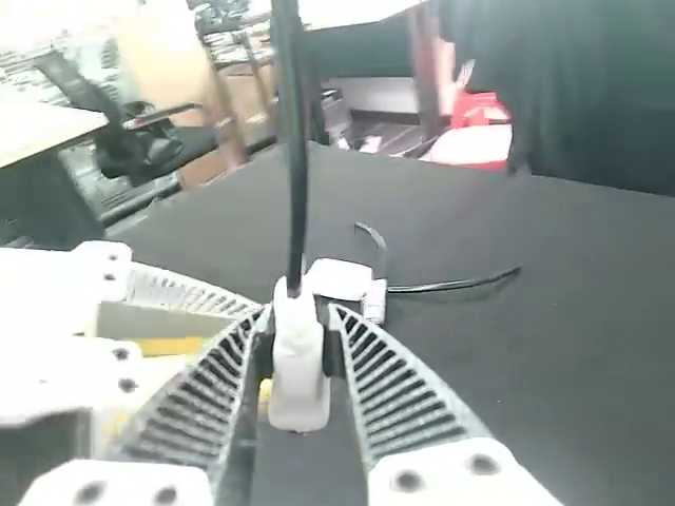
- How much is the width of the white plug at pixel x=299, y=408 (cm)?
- 1.2 cm
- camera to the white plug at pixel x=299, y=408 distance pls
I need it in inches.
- 4.9 in
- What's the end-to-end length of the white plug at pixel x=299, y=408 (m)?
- 0.038 m
